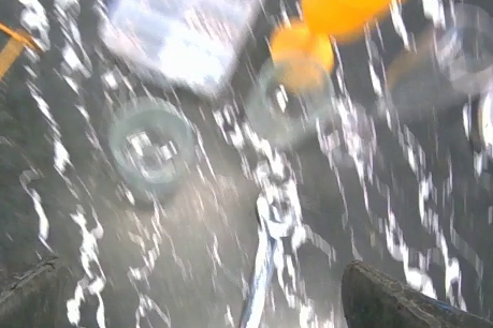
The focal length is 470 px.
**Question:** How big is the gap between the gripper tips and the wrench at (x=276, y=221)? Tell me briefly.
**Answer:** The wrench lies roughly 365 mm from the fingertips.

